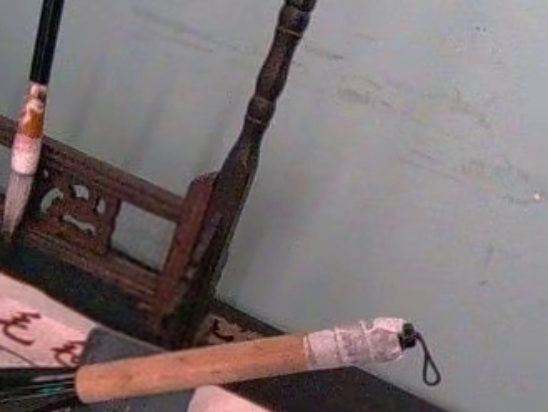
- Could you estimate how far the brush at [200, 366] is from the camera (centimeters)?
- Approx. 21.6 cm
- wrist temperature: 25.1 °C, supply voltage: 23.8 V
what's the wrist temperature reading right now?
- 25.1 °c
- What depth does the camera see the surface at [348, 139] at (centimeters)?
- Approx. 40.7 cm
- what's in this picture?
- a brush with a bare wooden handle lies in front of a dark carved wooden stand, with another brush hanging at the left and a plain grey-blue surface behind.
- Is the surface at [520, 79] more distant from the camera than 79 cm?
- No
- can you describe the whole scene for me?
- the view is tilted and a bit grainy, showing a dark wooden stand with carved openwork and a turned post against a grey-blue background. a brush hangs at the left, and a thick wooden handle with a whitish wrapped end and a dark loop lies across the front. there's also pale paper with dark red brush-written characters at the lower left.
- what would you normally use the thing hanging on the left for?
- it's for painting or writing characters with ink.
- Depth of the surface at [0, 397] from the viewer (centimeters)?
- Approx. 22.8 cm
